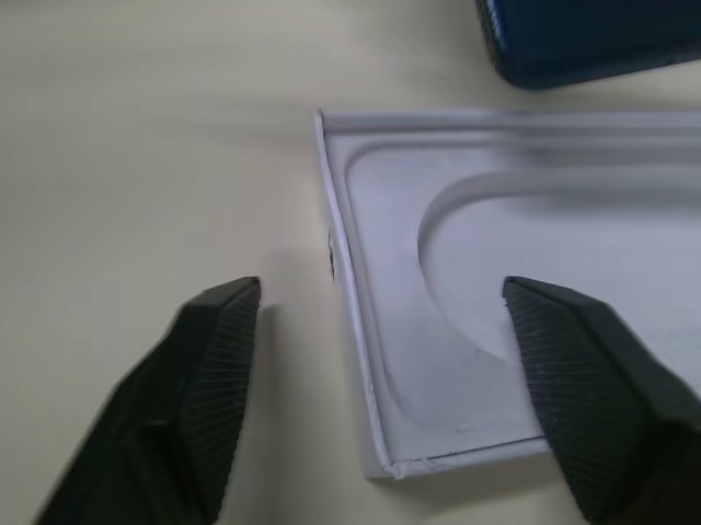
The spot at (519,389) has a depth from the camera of 90 mm.
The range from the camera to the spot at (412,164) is 122 mm.
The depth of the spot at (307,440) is 92 mm.
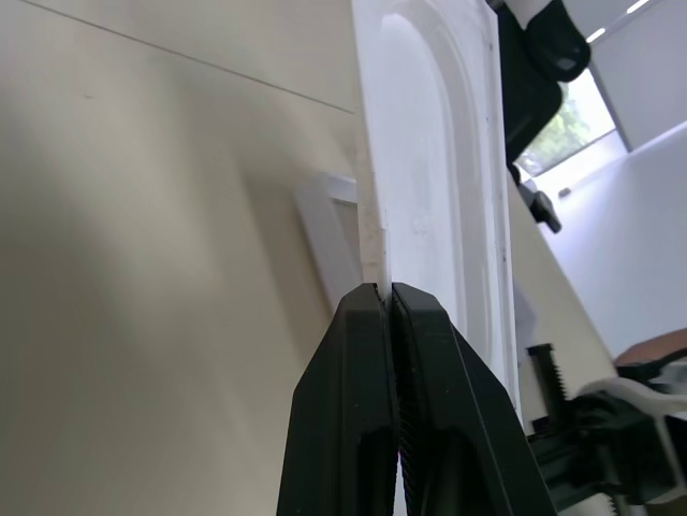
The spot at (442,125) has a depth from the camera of 157 mm.
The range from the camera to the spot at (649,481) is 191 mm.
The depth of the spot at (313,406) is 63 mm.
